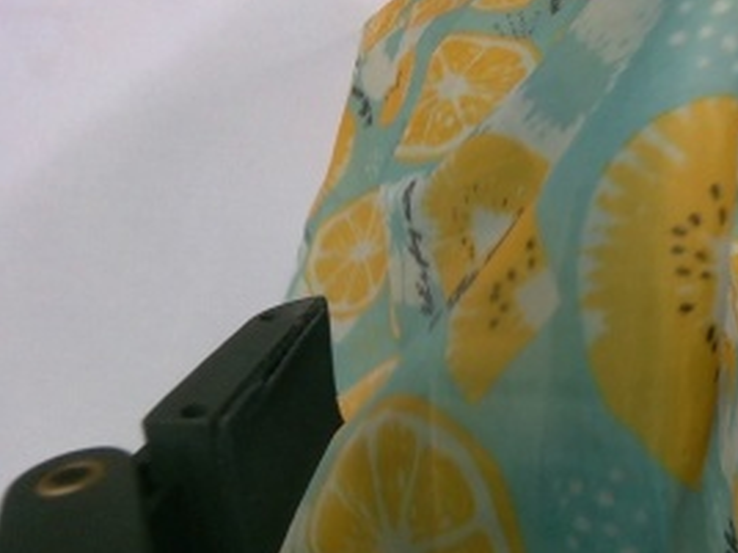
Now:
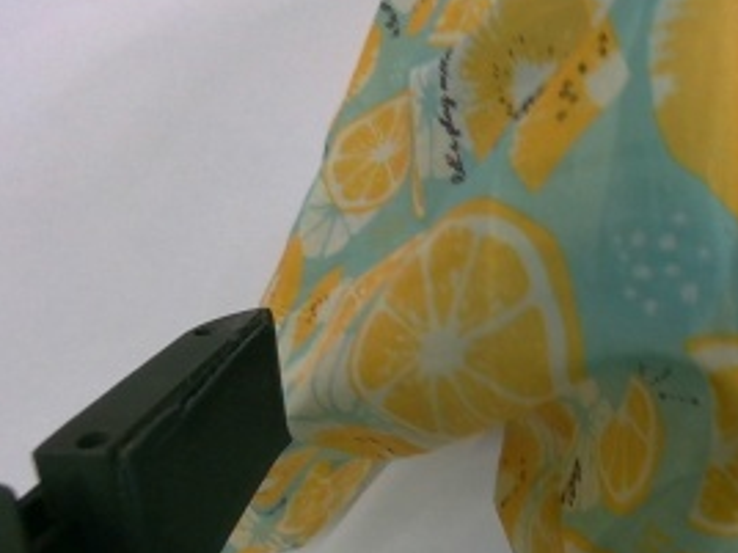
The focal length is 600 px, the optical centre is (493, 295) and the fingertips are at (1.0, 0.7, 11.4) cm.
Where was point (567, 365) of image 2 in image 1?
out of view
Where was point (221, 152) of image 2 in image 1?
[199, 228]
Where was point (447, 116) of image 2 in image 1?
[415, 246]
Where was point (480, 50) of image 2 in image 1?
[438, 192]
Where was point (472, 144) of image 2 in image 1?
[439, 277]
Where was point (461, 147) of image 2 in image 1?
[429, 278]
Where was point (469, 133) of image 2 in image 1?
[436, 266]
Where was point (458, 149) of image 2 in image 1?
[427, 280]
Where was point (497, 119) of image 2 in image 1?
[460, 259]
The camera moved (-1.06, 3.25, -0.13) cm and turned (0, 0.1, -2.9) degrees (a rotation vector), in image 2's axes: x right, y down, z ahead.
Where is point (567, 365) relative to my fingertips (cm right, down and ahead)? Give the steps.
In image 1: out of view, so can't triangulate
Depth by eye: about 7.2 cm
Right of the camera = (x - centre x) * depth / focal length = (567 - 493) * 7.2 / 600 = 0.9 cm
Down from the camera = (y - centre y) * depth / focal length = (365 - 295) * 7.2 / 600 = 0.8 cm
From the fingertips = (right, down, depth) - fingertips = (0.9, 0.8, 7.2) - (1.0, 0.7, 11.4) = (-0.1, 0.1, -4.2) cm
If I closed now, would that point be between the fingertips? maybe
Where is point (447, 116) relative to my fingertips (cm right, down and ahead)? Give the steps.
In image 1: (415, 246)
Lens distortion: small
Without the rotation = (415, 246) rotated by (0, -0.1, 2.9) degrees = (417, 242)
Disparity in y = 242 - 116 = 126 px
Pixels from centre = 242 - 295 = -53 px
Depth = (focal length * move down - pixels from centre * move ahead) / disparity = (600 * 3.25 - (-53) * (-0.13)) / 126 = (1950 - 6.89) / 126 = 1943.11 / 126 = 15.4 cm
Right of the camera = (x - centre x) * depth / focal length = (447 - 493) * 15.4 / 600 = -1.2 cm
Down from the camera = (y - centre y) * depth / focal length = (116 - 295) * 15.4 / 600 = -4.6 cm
From the fingertips = (right, down, depth) - fingertips = (-1.2, -4.6, 15.4) - (1.0, 0.7, 11.4) = (-2.2, -5.3, 4.0) cm
If I closed now, would that point be between the fingertips? no
